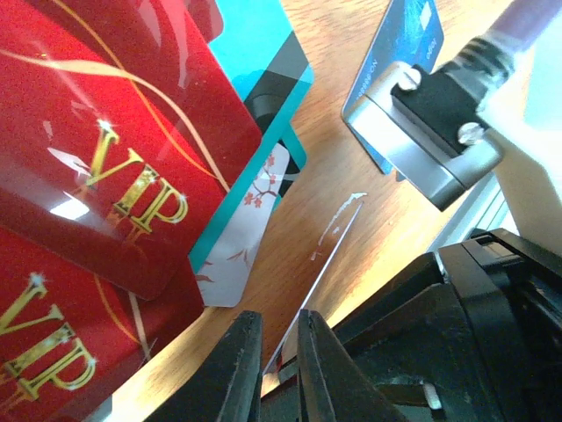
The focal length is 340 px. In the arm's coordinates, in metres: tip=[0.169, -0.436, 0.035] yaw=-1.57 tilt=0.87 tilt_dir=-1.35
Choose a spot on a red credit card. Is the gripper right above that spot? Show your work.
Red credit card: pixel (129, 135)
Where the gripper would land: (230, 302)
Offset right in the image ≈ -0.029 m
Offset up in the image ≈ 0.054 m
Image right, in the arm's axes = (cos(yaw), sin(yaw)) = (cos(-1.57), sin(-1.57)) = (0.001, -1.000)
Image up, in the arm's axes = (-sin(yaw), cos(yaw)) = (1.000, 0.001)
Move = offset right · image right + offset up · image up = -0.029 · (0.001, -1.000) + 0.054 · (1.000, 0.001) = (0.054, 0.029) m
Target = tip + move = (0.169, -0.436) + (0.054, 0.029) = (0.223, -0.407) m
Distance to move = √(0.054² + 0.029²) = 0.061 m
Lined up (within 0.02 m)? 0.061 ≥ 0.02, so no
